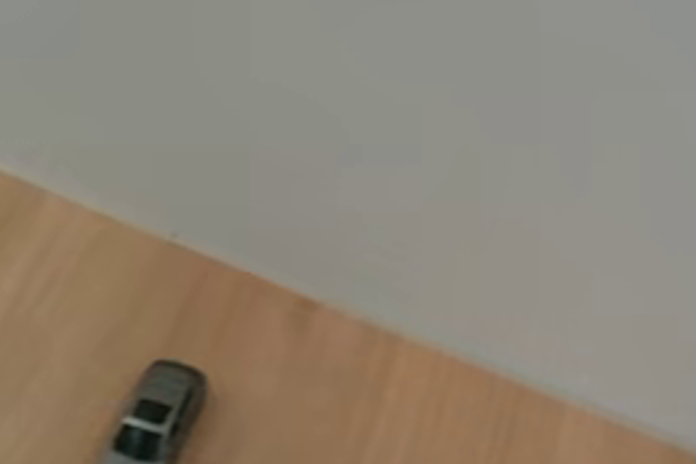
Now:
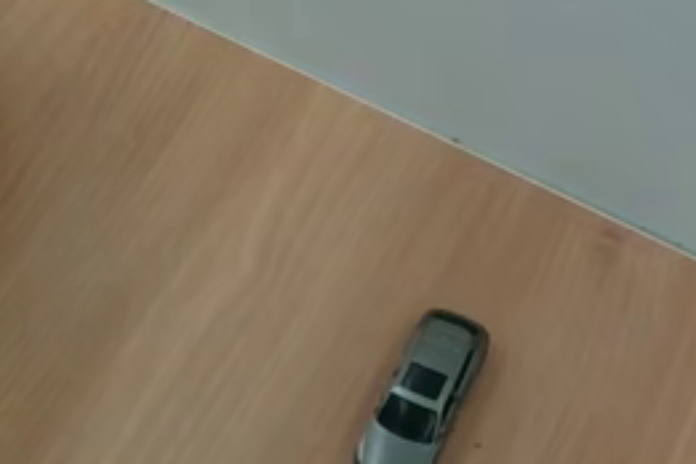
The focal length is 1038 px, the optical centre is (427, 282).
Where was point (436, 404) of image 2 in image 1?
[162, 428]
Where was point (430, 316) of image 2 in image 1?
[156, 364]
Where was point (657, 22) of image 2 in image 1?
[324, 114]
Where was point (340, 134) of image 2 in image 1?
[72, 231]
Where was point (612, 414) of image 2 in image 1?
[311, 440]
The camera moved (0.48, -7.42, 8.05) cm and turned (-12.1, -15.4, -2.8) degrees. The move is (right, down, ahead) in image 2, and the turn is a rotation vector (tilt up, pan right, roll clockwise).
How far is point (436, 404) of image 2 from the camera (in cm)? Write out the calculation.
Match in image 1: (162, 428)
Lens distortion: small
With the camera's turn undone = (162, 428) rotated by (12.1, 15.4, 2.8) degrees = (447, 199)
Parallax in y = 199 - 404 = -205 px
Pixels from centre = 199 - 282 = -83 px
Depth = (focal length * move down - pixels from centre * move ahead) / parallax = (1038 * (-7.42) - (-83) * 8.05) / (-205) = (-7701.96 - (-668.15)) / (-205) = -7033.81 / (-205) = 34.3 cm
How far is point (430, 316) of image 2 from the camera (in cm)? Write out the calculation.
Match in image 1: (156, 364)
Lens distortion: small
With the camera's turn undone = (156, 364) rotated by (12.1, 15.4, 2.8) degrees = (443, 137)
Parallax in y = 137 - 316 = -179 px
Pixels from centre = 137 - 282 = -145 px
Depth = (focal length * move down - pixels from centre * move ahead) / parallax = (1038 * (-7.42) - (-145) * 8.05) / (-179) = (-7701.96 - (-1167.25)) / (-179) = -6534.71 / (-179) = 36.5 cm
